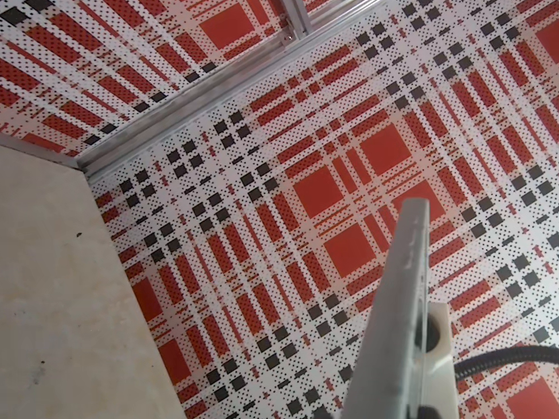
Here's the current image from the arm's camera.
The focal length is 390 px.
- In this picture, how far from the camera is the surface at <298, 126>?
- ~72.8 centimetres.
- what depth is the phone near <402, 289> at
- ~10.1 centimetres.
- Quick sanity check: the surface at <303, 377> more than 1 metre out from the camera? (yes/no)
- No.
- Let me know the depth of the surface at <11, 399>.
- ~45.3 centimetres.
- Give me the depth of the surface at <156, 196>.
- ~79.1 centimetres.
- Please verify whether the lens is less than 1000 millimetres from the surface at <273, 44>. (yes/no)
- Yes.
